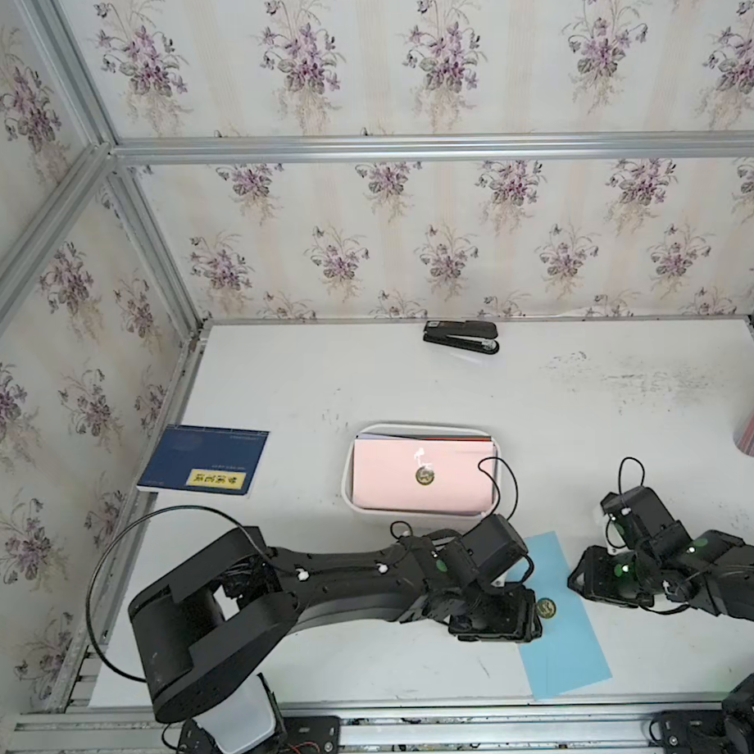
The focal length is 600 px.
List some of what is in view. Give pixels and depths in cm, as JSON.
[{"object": "black stapler", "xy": [480, 335], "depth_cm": 118.6}, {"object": "dark blue booklet", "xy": [188, 457], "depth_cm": 103.1}]
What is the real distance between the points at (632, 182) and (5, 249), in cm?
95.3
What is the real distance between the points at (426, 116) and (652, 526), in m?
0.71
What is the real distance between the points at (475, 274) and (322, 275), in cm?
30.5
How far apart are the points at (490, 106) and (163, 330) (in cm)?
74.9
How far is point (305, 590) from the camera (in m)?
0.48
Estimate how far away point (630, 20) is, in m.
0.86
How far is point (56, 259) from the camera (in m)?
0.88
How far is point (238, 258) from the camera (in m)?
1.15
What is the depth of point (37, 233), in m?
0.79
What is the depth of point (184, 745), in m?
0.75
